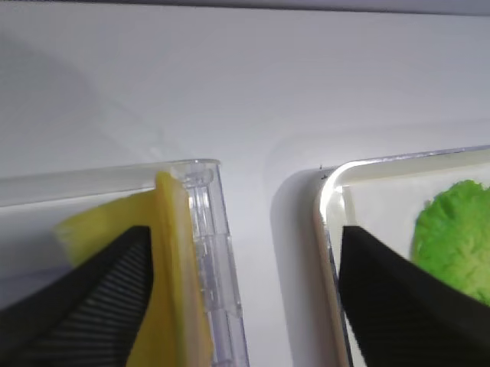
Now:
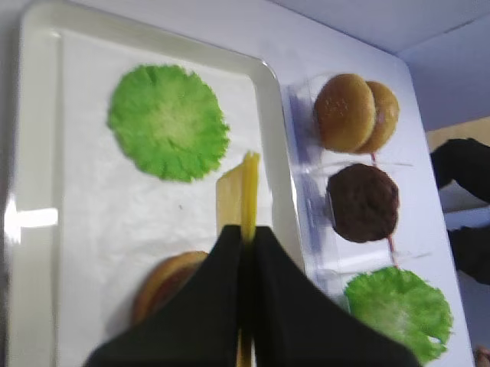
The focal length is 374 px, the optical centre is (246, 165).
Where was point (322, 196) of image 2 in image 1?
out of view
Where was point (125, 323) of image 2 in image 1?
out of view
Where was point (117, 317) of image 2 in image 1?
out of view
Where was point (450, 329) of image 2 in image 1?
out of view
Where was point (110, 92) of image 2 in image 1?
[408, 250]
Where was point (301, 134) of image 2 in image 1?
out of view
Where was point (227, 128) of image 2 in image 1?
out of view
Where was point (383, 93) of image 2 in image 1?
out of view
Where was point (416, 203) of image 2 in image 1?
out of view
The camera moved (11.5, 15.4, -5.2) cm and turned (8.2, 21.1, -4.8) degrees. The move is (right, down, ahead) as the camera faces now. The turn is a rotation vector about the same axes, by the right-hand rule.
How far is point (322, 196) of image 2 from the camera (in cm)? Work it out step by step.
Match in image 1: out of view, so can't triangulate
Estimated depth ≈ 45.1 cm
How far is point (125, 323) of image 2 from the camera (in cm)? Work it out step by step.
Match in image 1: out of view, so can't triangulate
Estimated depth ≈ 26.7 cm
